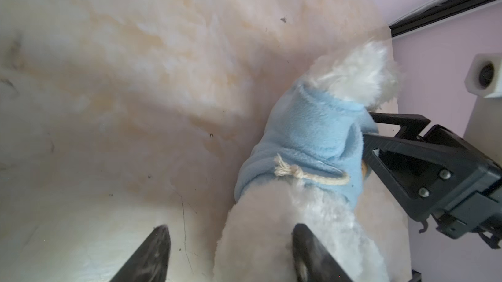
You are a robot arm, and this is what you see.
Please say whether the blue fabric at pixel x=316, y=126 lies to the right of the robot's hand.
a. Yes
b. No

a

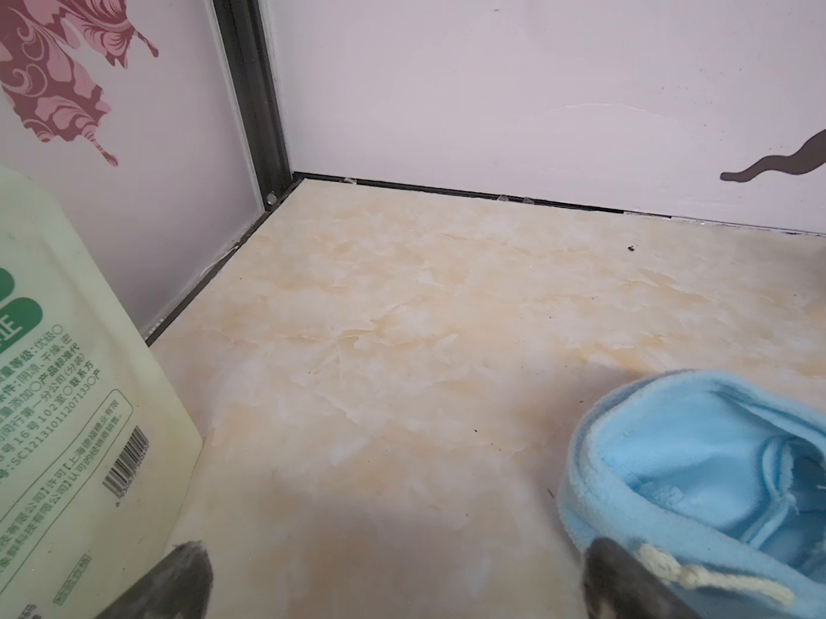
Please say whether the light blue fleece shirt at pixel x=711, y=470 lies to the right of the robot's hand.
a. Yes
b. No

a

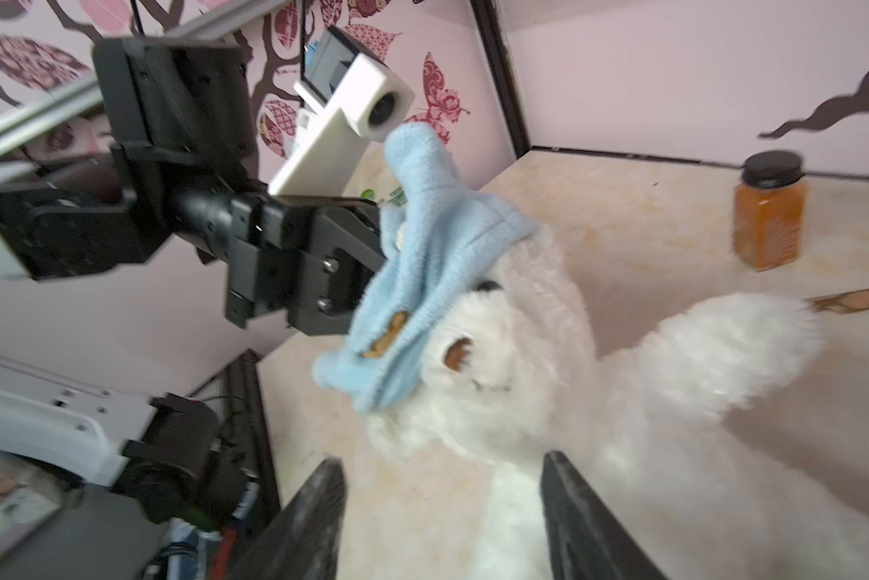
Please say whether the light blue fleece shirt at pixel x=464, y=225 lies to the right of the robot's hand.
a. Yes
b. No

a

